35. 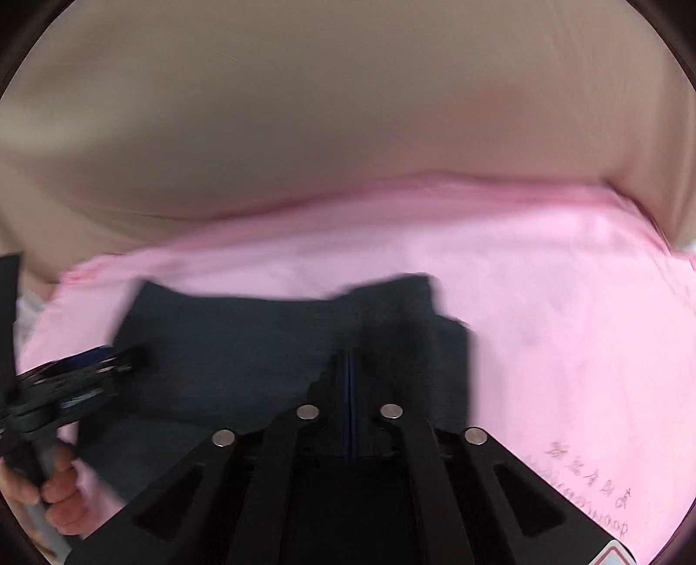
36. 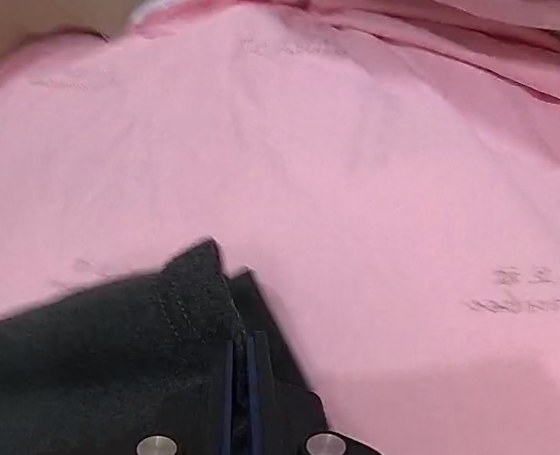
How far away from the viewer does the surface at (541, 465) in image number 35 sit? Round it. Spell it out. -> Four inches.
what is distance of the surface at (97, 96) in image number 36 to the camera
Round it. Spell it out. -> Fifteen inches.
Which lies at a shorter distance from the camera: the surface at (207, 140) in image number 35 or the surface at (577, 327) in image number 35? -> The surface at (207, 140) in image number 35.
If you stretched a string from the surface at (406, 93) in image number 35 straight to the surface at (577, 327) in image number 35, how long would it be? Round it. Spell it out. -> Eight inches.
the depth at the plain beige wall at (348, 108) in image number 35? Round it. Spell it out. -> Five inches.
